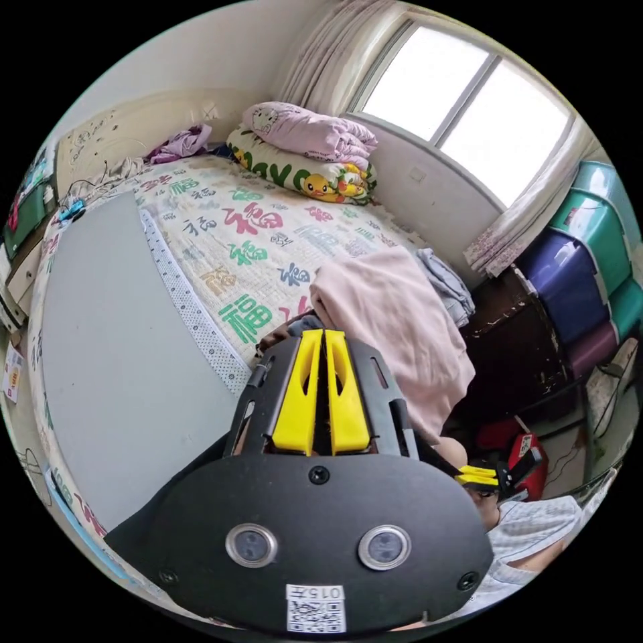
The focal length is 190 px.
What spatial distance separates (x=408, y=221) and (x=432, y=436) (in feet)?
4.555

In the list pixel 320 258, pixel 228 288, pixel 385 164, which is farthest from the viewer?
pixel 385 164

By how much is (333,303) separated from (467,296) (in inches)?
30.12

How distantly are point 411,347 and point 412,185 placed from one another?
52.47 inches

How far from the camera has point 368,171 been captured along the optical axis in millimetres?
977

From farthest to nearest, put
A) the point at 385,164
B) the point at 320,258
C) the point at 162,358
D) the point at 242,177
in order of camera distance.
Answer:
the point at 385,164, the point at 242,177, the point at 320,258, the point at 162,358

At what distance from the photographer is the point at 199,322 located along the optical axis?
1.136 ft

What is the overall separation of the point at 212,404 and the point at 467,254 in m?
1.462

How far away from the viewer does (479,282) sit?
105.5cm

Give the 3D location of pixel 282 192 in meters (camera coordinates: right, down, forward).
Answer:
(-0.217, -0.689, 0.806)

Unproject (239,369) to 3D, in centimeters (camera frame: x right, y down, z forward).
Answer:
(-16.4, 8.1, 33.5)

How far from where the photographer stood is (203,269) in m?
0.415

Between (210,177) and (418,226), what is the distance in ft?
4.512

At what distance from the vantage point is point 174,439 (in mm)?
220

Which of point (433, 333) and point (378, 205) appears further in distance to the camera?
point (378, 205)

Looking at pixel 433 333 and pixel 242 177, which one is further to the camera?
pixel 242 177

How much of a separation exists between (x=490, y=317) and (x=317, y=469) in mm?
1024

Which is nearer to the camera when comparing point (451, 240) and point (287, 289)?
point (287, 289)

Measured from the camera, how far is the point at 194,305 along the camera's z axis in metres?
0.361

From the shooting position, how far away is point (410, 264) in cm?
40.5

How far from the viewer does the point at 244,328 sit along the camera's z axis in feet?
1.249

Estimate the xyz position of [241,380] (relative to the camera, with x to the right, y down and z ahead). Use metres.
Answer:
(-0.156, 0.101, 0.325)

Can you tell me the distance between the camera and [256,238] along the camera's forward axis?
54.2 centimetres
